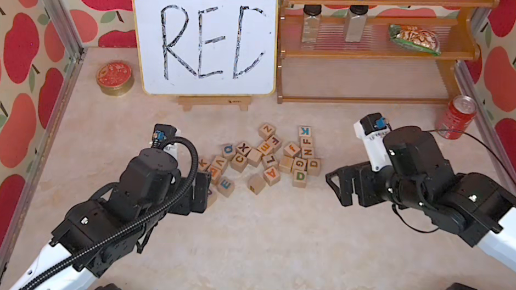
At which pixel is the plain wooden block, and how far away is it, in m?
(257, 182), 0.944 m
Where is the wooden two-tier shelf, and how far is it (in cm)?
(409, 42), 97.2 cm
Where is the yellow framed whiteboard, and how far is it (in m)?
(194, 42), 0.993 m
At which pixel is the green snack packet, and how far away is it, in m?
(425, 40), 0.961 m
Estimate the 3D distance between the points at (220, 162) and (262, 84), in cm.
22.7
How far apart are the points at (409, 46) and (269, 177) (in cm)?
46.4
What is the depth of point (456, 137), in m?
1.017
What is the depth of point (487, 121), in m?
1.119
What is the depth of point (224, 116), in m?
1.071
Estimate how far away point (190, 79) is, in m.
1.035
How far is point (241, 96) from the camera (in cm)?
105.4
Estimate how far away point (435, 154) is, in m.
0.558
